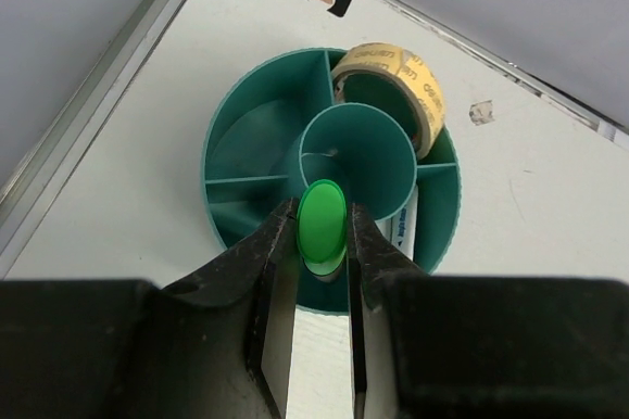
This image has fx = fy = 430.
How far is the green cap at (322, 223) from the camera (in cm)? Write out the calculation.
True span: about 2.9 cm
Edge pixels: (322, 179), (322, 275)
Apparent span = 275 - 179 = 96 px
Depth = focal length * true span / apparent span = 430 * 2.9 / 96 = 13.0 cm
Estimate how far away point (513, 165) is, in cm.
39.2
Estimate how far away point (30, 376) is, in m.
0.03
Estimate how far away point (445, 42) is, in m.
0.40
